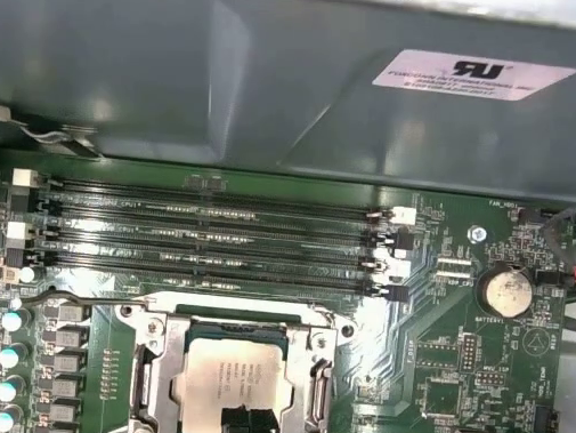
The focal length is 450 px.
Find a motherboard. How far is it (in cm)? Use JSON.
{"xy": [65, 312], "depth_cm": 18.7}
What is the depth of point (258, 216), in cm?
19.2
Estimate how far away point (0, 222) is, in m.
0.191
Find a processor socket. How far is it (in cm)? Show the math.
Location: (265, 357)
Endpoints: (131, 376), (331, 393)
Apparent span = √((331 - 131)² + (393 - 376)²) = 201 px
True span ≈ 8.5 cm
Depth = focal length · true span / apparent span = 450 · 8.5 / 201 = 19.0 cm
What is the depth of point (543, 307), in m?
0.198
